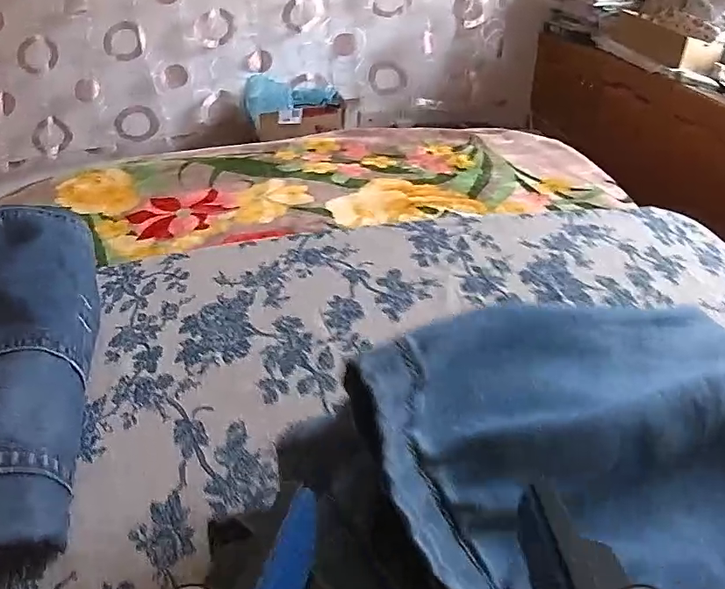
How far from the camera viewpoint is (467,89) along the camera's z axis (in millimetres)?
1998

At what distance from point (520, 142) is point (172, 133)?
1.205 meters

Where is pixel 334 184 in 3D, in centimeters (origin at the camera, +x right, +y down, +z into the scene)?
(-5.9, -22.7, 110.4)

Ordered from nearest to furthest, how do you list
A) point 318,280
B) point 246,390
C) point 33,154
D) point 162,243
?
point 246,390 → point 318,280 → point 162,243 → point 33,154

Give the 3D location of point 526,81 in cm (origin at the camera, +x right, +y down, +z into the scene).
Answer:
(64.5, -89.3, 203.3)

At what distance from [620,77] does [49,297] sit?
1.859 metres

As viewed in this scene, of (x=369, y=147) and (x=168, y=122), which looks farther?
(x=168, y=122)

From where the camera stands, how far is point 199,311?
0.327m

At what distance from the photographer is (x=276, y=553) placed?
84mm

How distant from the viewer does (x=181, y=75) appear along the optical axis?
5.673 feet

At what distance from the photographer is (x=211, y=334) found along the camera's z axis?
31.0 centimetres

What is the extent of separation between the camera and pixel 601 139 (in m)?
1.756

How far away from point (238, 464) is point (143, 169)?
1.094 metres

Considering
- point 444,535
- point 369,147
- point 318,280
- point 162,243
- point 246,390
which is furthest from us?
point 369,147

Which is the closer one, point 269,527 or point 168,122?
point 269,527

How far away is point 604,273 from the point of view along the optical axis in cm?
36.9

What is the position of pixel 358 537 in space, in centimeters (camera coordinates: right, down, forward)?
(-0.2, 6.7, 13.9)

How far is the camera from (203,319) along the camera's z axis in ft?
1.055

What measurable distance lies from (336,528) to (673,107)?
5.675 ft

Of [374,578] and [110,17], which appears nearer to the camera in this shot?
[374,578]

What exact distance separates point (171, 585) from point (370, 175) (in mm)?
1049

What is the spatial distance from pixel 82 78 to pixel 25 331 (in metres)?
1.770

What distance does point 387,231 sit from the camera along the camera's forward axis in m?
0.406
